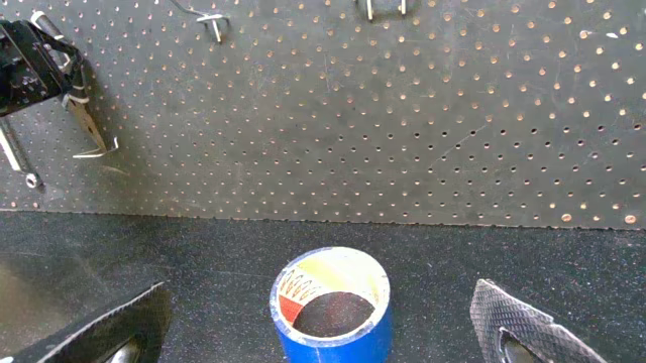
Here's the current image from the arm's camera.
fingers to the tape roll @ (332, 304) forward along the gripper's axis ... 13.0 cm
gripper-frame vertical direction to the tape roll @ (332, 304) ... down
